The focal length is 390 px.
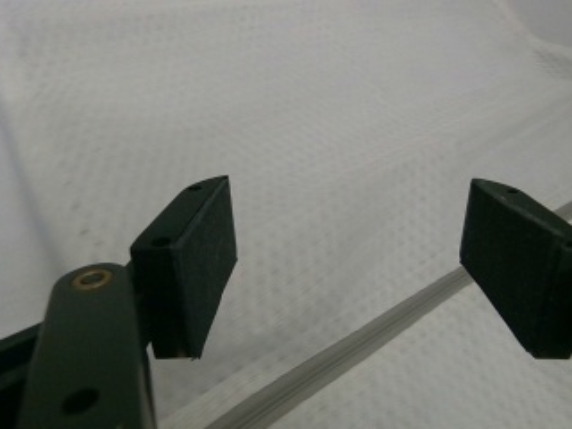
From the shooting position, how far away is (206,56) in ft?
0.752

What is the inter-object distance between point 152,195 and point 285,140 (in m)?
0.075

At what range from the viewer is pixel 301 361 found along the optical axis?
0.520ft

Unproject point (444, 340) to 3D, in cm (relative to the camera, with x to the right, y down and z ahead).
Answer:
(7.5, 6.0, 17.6)

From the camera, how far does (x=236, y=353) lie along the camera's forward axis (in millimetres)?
155

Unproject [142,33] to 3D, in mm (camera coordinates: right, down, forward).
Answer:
(-81, -103, 226)

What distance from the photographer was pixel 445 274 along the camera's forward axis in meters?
0.194

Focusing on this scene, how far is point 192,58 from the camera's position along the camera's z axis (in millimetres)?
226

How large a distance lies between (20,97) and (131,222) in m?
0.082

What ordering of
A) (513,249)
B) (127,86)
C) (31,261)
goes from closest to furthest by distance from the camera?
1. (513,249)
2. (31,261)
3. (127,86)

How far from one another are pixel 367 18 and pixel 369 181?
0.146m

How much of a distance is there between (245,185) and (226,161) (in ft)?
0.053

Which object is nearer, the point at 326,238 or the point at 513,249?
the point at 513,249

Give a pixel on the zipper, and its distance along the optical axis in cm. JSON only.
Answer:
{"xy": [365, 336], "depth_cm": 16.9}

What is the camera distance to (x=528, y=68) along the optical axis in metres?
0.304

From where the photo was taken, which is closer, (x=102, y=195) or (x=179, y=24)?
(x=102, y=195)

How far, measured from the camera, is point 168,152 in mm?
193

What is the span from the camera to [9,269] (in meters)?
0.153
